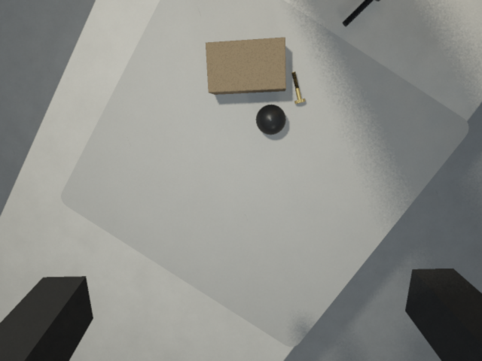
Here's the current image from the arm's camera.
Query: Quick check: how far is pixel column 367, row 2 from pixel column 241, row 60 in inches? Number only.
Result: 6.7
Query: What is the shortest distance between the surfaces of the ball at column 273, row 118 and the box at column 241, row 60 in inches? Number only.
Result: 0.7
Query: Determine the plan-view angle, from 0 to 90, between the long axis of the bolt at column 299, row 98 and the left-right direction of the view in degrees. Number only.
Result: 75
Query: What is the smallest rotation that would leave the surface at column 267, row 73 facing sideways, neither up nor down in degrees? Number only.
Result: 90
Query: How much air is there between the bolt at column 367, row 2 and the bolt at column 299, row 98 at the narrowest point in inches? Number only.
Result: 3.2
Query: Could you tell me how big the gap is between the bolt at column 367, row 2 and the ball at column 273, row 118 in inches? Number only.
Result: 5.0
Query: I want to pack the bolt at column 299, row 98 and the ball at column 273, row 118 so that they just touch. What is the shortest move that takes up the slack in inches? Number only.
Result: 0.8
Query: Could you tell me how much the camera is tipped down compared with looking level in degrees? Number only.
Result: 77
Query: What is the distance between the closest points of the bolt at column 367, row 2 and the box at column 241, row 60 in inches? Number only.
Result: 3.0
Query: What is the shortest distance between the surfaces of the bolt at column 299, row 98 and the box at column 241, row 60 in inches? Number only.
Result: 0.3
